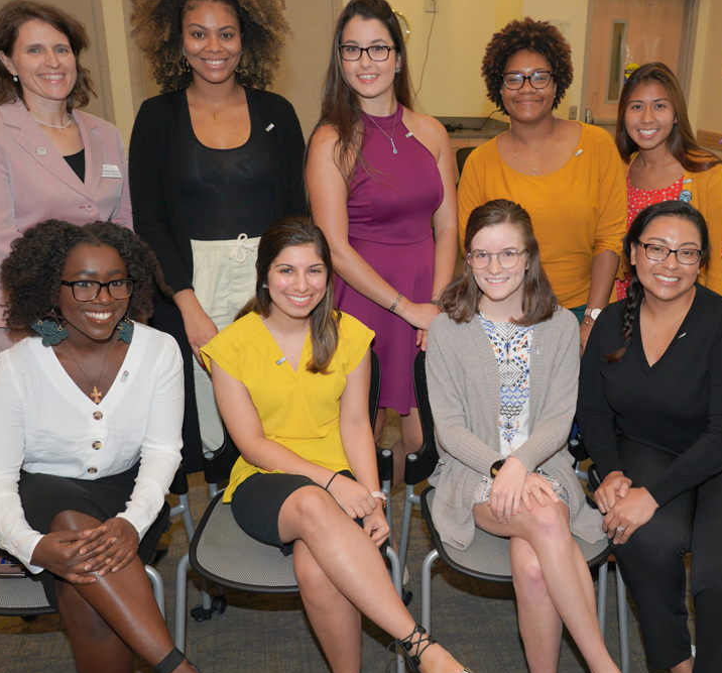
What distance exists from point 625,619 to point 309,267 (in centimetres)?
136

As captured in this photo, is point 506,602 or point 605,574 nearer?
point 605,574

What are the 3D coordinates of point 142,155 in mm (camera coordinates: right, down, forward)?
(-686, -567, 2128)

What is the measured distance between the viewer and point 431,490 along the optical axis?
2098 mm

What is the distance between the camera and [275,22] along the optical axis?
2.29 meters

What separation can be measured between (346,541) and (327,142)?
1198 mm

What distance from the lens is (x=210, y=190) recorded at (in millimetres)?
2159

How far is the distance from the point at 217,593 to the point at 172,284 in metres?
1.08

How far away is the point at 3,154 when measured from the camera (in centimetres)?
201

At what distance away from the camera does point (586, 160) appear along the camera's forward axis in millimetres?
2308

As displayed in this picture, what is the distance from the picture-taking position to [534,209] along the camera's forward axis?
2290 mm

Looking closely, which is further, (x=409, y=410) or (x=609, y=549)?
(x=409, y=410)

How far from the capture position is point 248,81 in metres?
2.36

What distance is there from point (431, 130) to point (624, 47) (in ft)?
17.6

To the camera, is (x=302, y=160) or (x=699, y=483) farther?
(x=302, y=160)

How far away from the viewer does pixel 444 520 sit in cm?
190

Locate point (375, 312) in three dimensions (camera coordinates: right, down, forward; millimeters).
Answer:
(49, -81, 2267)

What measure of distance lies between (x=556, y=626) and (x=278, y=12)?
81.7 inches

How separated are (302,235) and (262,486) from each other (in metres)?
0.71

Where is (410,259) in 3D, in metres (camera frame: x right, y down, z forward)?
(0.17, -0.26, 2.26)

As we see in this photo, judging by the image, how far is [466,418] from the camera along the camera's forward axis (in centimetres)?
202
